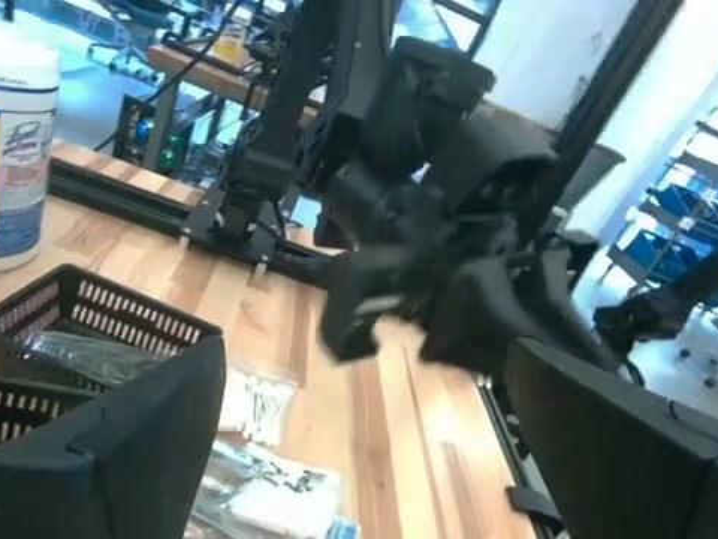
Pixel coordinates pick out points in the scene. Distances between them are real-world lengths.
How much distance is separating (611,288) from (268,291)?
162.81 inches

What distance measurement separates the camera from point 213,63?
1745 mm

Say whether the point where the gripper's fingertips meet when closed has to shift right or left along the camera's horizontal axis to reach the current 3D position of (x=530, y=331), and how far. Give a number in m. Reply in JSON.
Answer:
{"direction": "right", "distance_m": 0.074}

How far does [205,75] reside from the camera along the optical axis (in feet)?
5.58

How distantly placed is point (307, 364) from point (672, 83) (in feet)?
14.20

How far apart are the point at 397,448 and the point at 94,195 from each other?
49.7cm

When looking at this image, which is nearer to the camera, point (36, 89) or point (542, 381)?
point (542, 381)

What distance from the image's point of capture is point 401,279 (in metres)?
0.22

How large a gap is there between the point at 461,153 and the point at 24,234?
43.0 centimetres

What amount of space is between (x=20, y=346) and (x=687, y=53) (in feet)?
15.10

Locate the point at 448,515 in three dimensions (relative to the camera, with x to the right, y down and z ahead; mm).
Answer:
(78, 218, 430)

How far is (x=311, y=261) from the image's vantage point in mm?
696

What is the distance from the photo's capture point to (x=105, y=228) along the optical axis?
59.6 cm

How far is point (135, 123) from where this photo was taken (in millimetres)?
2341

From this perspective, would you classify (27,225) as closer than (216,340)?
No

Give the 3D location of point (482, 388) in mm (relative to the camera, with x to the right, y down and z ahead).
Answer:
(160, 155, 639)

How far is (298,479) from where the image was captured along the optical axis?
35.3 centimetres

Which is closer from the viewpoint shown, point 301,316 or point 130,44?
point 301,316

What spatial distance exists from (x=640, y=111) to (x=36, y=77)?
172.54 inches

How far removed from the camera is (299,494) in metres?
0.34

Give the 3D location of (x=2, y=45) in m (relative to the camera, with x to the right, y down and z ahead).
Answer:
(-0.285, -0.179, 0.368)

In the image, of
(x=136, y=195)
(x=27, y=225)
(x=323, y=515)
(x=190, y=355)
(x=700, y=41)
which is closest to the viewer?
(x=190, y=355)

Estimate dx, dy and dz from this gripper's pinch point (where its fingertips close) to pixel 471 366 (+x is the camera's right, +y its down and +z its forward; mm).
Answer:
(51, 26, 127)

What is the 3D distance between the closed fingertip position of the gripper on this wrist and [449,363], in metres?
0.14

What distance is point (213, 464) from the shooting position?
36.5 centimetres

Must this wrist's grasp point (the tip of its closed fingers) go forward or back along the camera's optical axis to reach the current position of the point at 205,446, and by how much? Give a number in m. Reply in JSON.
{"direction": "back", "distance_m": 0.020}

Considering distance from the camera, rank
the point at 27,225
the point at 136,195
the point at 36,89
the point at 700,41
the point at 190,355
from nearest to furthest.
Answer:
1. the point at 190,355
2. the point at 36,89
3. the point at 27,225
4. the point at 136,195
5. the point at 700,41
